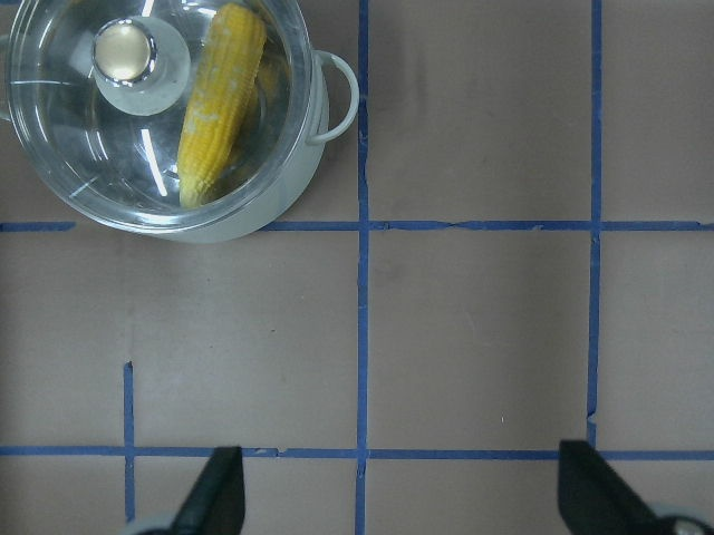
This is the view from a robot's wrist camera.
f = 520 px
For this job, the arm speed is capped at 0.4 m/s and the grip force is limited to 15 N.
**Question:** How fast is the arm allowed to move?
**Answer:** Up to 0.4 m/s

**Question:** Based on this photo, what's the distance between the point at [464, 258] and the corn @ [224, 100] in millimetres?
**Answer:** 273

**Question:** Camera distance of the point at [562, 332] in millimetres?
**Answer:** 531

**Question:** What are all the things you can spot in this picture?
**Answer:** There is a pot with a lid, an ear of corn, a surface marked with a tape grid, and two dark gripper fingers.

**Question:** Say the depth of the lid @ [68, 156]. Answer in millimetres.
**Answer:** 423

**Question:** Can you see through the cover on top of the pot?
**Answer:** Yes, the cover is transparent.

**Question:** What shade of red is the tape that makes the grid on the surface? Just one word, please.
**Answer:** Blue

